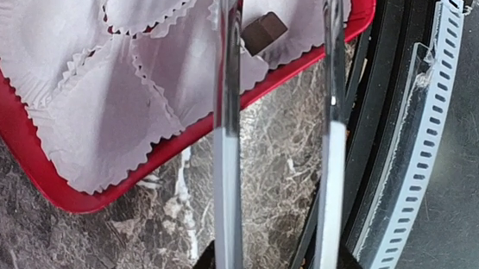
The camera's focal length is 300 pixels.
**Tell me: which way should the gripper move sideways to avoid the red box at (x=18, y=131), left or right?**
right

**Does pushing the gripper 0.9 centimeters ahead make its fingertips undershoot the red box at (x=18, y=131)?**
yep

